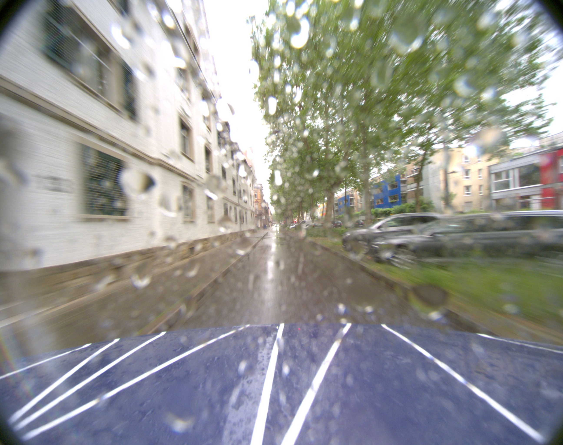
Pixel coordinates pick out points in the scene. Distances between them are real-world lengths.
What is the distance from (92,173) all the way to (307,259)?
7083 mm

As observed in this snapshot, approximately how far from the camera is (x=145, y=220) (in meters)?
6.38

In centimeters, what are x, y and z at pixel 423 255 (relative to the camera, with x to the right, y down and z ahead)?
(368, 80, 515)

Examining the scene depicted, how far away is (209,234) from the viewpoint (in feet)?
38.7

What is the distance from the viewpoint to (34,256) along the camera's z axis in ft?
11.3

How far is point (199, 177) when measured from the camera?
1070 centimetres

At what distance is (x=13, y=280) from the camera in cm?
332

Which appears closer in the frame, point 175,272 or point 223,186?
point 175,272

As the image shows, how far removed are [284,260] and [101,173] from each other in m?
6.48

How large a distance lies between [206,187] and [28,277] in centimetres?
855

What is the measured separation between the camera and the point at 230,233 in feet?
62.2

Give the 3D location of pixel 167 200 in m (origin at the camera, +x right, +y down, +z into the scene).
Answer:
(-4.33, -0.92, 7.41)

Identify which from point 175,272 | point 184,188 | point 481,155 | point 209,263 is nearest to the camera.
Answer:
point 175,272

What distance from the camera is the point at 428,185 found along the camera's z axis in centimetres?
3359

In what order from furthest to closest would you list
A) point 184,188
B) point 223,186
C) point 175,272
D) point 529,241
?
1. point 223,186
2. point 184,188
3. point 175,272
4. point 529,241

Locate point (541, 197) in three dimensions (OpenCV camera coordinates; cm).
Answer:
(2405, -253, 1836)

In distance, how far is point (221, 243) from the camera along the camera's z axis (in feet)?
45.6

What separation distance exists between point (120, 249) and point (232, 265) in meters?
3.55

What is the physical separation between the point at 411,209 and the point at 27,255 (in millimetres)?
38906

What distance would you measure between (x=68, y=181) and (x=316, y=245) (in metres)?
11.7

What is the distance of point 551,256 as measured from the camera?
4.08 m

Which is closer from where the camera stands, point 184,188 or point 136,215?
point 136,215

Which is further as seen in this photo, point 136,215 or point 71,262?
point 136,215
